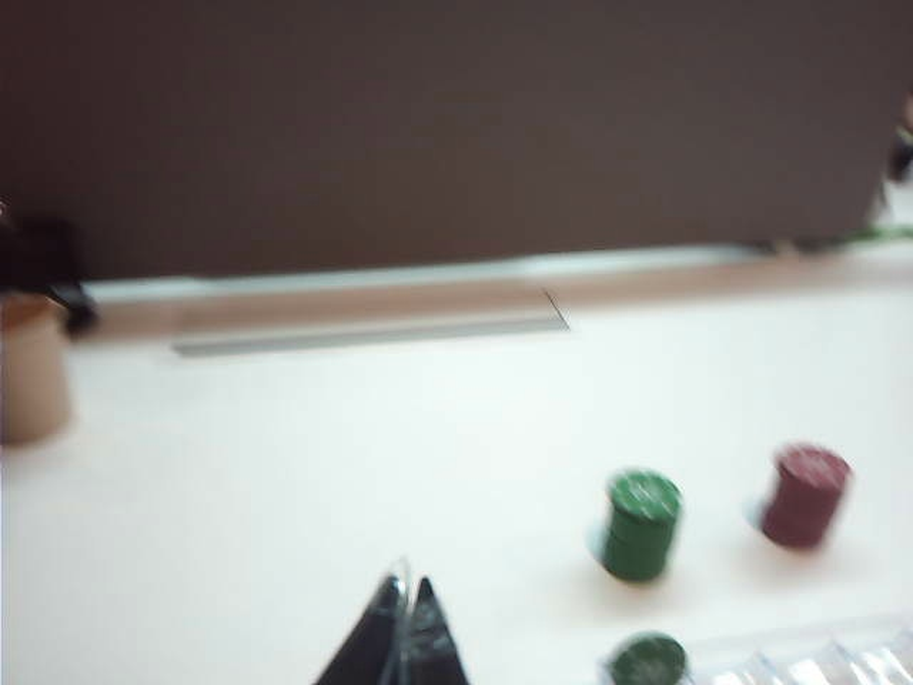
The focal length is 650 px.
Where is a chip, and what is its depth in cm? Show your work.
Location: (649, 658)
Edge pixels: (608, 658), (686, 658)
Size in pixels = 686 - 608 = 78 px
True size ≈ 3.7 cm
Distance = focal length × true size / size in pixels = 650 × 3.7 / 78 = 30.8 cm
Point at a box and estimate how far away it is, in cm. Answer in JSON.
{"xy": [799, 658], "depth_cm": 32.7}
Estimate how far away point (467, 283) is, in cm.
74.0
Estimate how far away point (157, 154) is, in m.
0.617
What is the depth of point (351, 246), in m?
0.697
